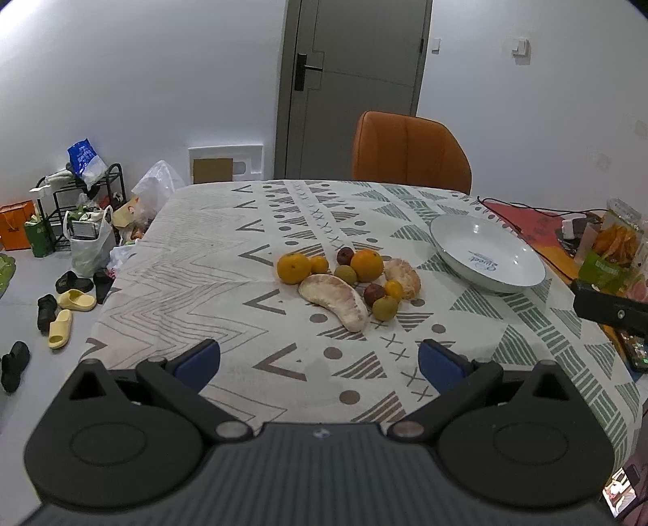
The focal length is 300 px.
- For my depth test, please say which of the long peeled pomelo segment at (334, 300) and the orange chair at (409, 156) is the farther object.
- The orange chair
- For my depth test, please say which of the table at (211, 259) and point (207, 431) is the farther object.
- The table at (211, 259)
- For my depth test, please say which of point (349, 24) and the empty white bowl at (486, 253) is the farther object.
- Point (349, 24)
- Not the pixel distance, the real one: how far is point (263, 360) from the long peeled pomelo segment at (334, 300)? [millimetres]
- 103 millimetres
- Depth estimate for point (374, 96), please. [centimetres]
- 162.2 centimetres
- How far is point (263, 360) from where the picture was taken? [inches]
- 10.1 inches
